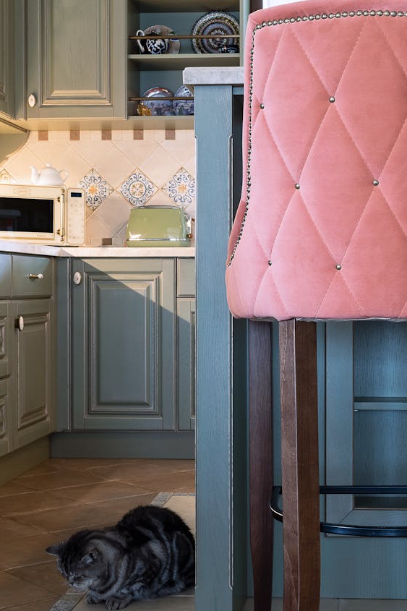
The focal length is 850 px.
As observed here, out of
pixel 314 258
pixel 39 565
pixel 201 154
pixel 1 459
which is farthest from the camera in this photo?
pixel 1 459

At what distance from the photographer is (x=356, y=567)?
73.7 inches

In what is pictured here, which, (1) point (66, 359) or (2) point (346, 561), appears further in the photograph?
(1) point (66, 359)

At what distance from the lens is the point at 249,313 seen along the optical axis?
1.33 meters

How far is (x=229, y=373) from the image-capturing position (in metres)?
1.70

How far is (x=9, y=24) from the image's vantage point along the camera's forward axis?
409cm

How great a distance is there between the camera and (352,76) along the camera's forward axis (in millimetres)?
1195

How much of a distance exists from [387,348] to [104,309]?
2073mm

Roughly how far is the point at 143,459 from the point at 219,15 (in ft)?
7.08

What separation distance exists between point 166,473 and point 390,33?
254cm

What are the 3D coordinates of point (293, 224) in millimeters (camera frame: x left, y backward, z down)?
(-129, -1229, -116)

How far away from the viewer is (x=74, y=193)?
162 inches

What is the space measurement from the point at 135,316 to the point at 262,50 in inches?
100

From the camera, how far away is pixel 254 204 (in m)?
1.28

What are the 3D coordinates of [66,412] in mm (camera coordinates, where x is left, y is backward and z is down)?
(607, -3771, 473)

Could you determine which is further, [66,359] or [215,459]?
[66,359]

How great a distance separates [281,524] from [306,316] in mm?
814

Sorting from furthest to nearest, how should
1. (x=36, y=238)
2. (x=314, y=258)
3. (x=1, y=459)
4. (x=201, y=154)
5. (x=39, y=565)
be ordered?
(x=36, y=238) > (x=1, y=459) > (x=39, y=565) > (x=201, y=154) > (x=314, y=258)

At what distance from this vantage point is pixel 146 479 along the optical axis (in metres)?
3.32

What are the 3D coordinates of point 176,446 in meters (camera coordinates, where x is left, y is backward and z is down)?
(0.12, -3.79, 0.63)

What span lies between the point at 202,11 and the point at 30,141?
1086 mm

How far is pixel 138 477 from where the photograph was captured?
133 inches
